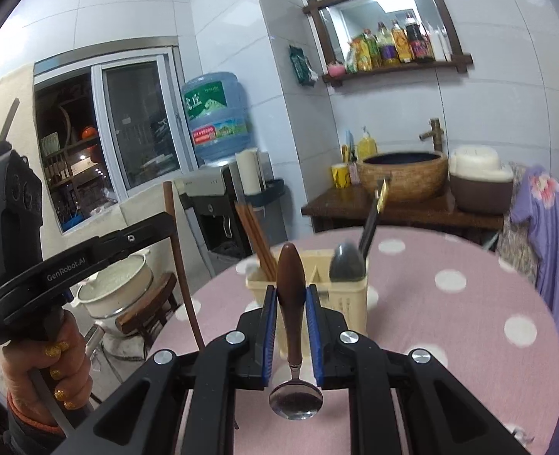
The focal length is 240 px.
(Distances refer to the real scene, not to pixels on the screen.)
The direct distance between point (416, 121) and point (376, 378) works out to 47.1 in.
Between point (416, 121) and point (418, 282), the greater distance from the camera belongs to point (416, 121).
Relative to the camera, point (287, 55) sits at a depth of 34.0 in.
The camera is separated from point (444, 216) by 24.4 in.
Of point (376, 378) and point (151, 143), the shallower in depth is point (376, 378).
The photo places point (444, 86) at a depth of 29.1 in.
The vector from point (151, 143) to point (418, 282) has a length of 48.4 in.
